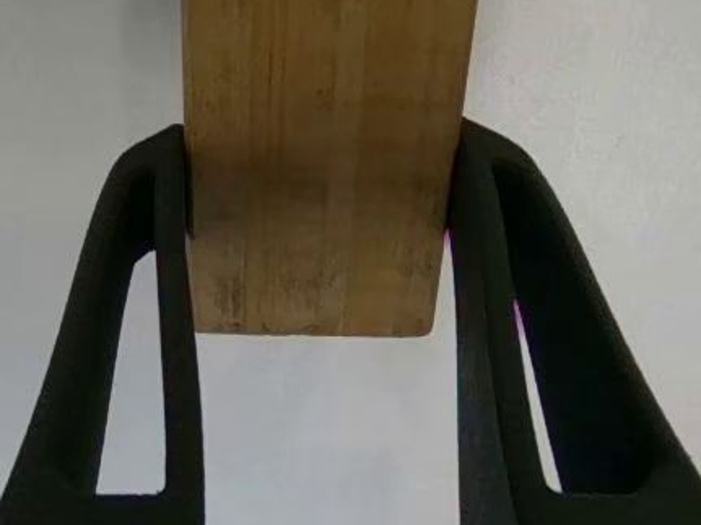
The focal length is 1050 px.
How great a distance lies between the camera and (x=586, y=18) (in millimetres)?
200

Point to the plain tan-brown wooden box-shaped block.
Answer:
(337, 56)

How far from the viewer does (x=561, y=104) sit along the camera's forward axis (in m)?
0.209

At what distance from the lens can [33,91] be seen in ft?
0.599

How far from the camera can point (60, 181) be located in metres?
0.193

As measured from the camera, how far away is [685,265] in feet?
0.778

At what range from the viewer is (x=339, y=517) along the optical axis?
25.7 cm
